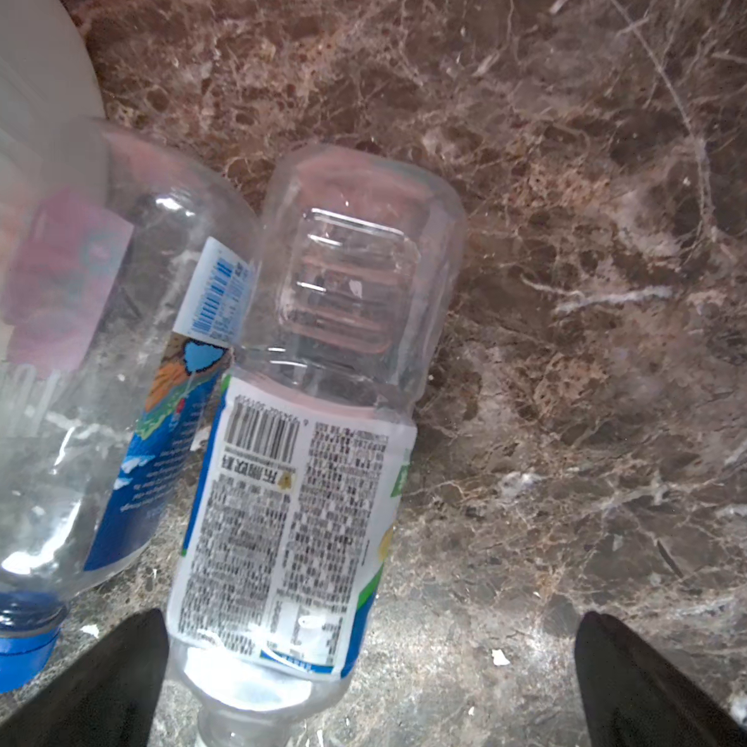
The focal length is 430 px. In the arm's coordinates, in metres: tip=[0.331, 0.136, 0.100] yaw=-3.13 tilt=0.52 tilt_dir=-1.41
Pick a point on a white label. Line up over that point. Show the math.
White label: pixel (299, 494)
Going straight down, the gripper lands at: (371, 586)
Offset right in the picture ≈ -0.020 m
Offset up in the picture ≈ 0.026 m
Picture right, in the arm's axes = (cos(yaw), sin(yaw)) = (cos(-3.13), sin(-3.13)) = (-1.000, -0.012)
Picture up, in the arm's axes = (-sin(yaw), cos(yaw)) = (0.012, -1.000)
Move = offset right * picture right + offset up * picture up = -0.020 * (-1.000, -0.012) + 0.026 * (0.012, -1.000) = (0.020, -0.026) m
Target = tip + move = (0.331, 0.136) + (0.020, -0.026) = (0.351, 0.110) m
Length of the move = sqrt(0.020^2 + (-0.026)^2) = 0.033 m
Lined up already (within 0.02 m)? 0.033 >= 0.02, so no
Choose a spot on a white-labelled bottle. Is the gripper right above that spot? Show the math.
White-labelled bottle: pixel (286, 544)
Going straight down, the gripper lands at: (371, 586)
Offset right in the picture ≈ -0.023 m
Offset up in the picture ≈ 0.013 m
Picture right, in the arm's axes = (cos(yaw), sin(yaw)) = (cos(-3.13), sin(-3.13)) = (-1.000, -0.012)
Picture up, in the arm's axes = (-sin(yaw), cos(yaw)) = (0.012, -1.000)
Move = offset right * picture right + offset up * picture up = -0.023 * (-1.000, -0.012) + 0.013 * (0.012, -1.000) = (0.023, -0.013) m
Target = tip + move = (0.331, 0.136) + (0.023, -0.013) = (0.354, 0.123) m
Length of the move = sqrt(0.023^2 + (-0.013)^2) = 0.026 m
Lined up (within 0.02 m)? 0.026 >= 0.02, so no
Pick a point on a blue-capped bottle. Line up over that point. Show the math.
Blue-capped bottle: pixel (109, 333)
Going straight down, the gripper lands at: (371, 586)
Offset right in the picture ≈ -0.076 m
Offset up in the picture ≈ 0.070 m
Picture right, in the arm's axes = (cos(yaw), sin(yaw)) = (cos(-3.13), sin(-3.13)) = (-1.000, -0.012)
Picture up, in the arm's axes = (-sin(yaw), cos(yaw)) = (0.012, -1.000)
Move = offset right * picture right + offset up * picture up = -0.076 * (-1.000, -0.012) + 0.070 * (0.012, -1.000) = (0.077, -0.069) m
Target = tip + move = (0.331, 0.136) + (0.077, -0.069) = (0.408, 0.067) m
Length of the move = sqrt(0.077^2 + (-0.069)^2) = 0.103 m
Lined up already (within 0.02 m)? 0.103 >= 0.02, so no
